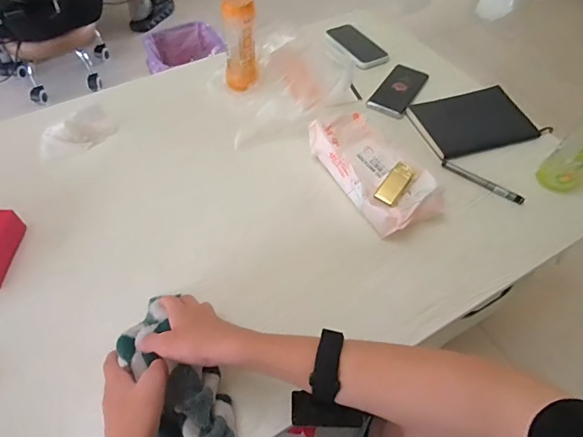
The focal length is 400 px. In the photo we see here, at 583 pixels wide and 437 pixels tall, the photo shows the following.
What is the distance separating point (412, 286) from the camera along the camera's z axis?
25.07 inches

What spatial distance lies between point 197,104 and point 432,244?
0.529 metres

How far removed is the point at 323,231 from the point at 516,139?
440mm

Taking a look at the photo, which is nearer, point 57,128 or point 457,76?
point 57,128

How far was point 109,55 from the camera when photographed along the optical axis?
4.951ft

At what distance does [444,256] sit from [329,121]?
301 millimetres

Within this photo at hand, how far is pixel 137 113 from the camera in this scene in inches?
30.84

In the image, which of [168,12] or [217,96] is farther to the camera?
[168,12]

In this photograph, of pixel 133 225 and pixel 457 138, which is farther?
pixel 457 138

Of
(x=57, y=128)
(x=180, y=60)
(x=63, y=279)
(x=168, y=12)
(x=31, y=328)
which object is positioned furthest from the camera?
(x=168, y=12)

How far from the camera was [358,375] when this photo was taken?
0.356m

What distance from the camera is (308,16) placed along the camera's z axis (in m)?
2.098

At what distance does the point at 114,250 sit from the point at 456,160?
2.328ft

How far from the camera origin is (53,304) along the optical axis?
23.24 inches

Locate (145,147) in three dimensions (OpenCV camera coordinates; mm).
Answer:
(-282, -135, 758)

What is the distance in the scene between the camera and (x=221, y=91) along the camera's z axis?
0.841 metres

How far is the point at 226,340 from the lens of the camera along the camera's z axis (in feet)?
1.313

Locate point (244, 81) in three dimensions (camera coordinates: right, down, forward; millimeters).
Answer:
(-97, -275, 812)

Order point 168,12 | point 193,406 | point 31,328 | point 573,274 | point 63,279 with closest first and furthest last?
point 193,406, point 31,328, point 63,279, point 573,274, point 168,12

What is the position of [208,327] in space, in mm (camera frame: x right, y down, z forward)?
(-88, 116, 418)

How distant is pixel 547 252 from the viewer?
2.286 feet

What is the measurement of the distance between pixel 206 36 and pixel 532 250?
1.097 metres

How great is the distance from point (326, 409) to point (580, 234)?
0.565 metres
